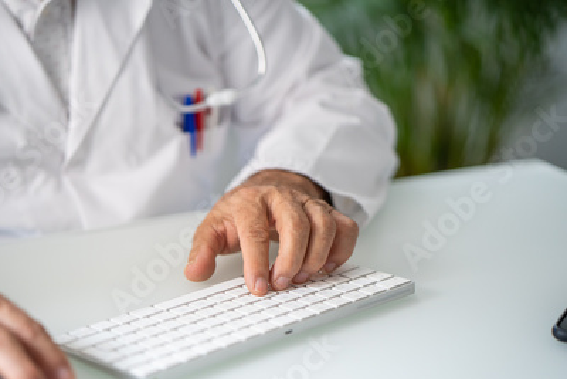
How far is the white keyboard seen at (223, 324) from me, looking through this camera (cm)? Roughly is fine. It's roughly 82 cm from the lens.
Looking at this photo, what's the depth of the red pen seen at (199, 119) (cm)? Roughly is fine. The depth is 124 cm.
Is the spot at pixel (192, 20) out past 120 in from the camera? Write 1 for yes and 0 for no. 0
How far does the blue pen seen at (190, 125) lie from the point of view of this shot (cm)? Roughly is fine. 123 cm.
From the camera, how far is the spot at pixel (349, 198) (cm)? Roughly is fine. Close to 112 cm.
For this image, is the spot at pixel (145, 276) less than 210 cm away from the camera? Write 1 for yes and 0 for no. 1
